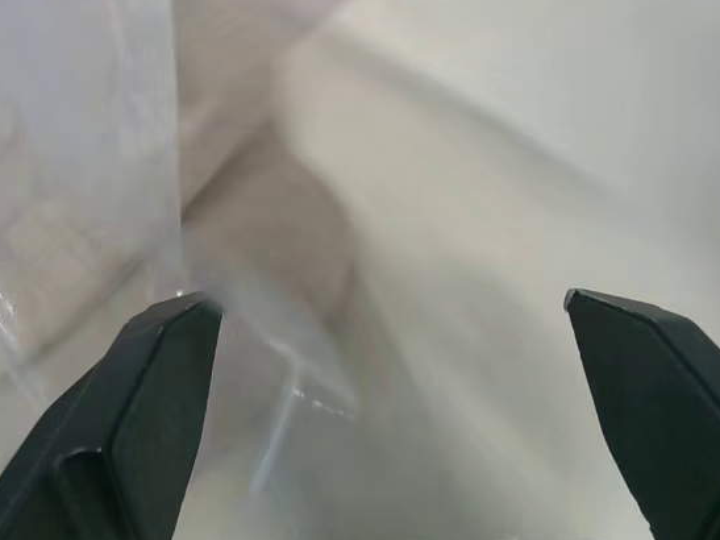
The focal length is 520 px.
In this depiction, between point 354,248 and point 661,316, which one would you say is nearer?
point 661,316

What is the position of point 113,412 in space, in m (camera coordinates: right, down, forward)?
(-0.030, 0.017, 0.062)

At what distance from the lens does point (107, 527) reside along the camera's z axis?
0.200ft

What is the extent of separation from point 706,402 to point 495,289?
0.310ft

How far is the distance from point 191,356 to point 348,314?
0.081m

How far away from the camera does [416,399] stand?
147 millimetres

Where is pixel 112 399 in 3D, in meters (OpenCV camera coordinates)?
(-0.031, 0.016, 0.063)

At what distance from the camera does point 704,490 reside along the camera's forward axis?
0.210ft

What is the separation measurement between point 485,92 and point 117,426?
182 millimetres

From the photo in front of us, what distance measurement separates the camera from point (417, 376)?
0.150 m

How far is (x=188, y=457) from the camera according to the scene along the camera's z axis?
8.0cm

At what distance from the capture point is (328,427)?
14.6 centimetres

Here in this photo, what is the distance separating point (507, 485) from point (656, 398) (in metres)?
0.063

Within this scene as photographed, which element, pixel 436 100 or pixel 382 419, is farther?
pixel 436 100

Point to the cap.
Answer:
(277, 236)

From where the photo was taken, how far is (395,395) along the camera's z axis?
0.149m

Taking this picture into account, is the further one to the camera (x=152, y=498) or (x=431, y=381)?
(x=431, y=381)

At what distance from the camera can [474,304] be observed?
0.517 ft
